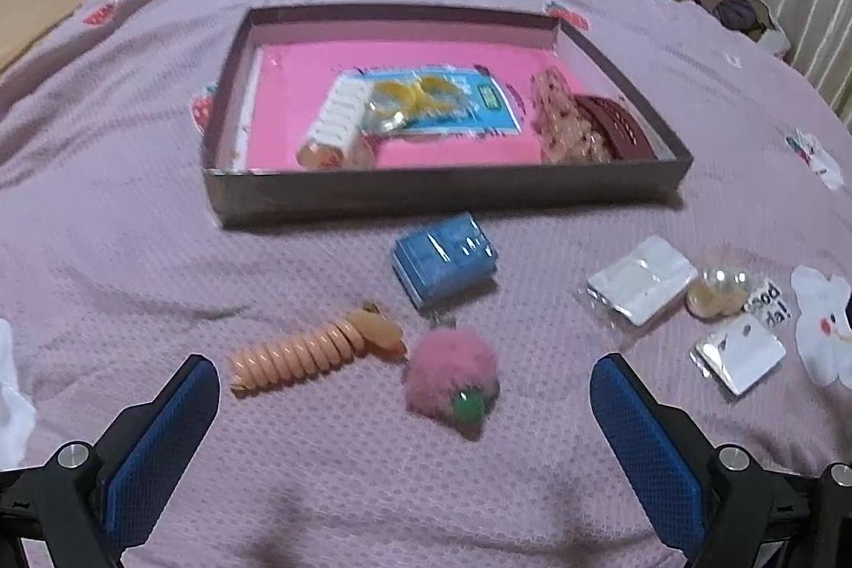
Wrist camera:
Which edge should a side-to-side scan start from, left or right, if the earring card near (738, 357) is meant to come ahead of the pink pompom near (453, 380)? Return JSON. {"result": "right"}
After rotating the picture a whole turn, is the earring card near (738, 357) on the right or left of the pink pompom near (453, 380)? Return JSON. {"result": "right"}
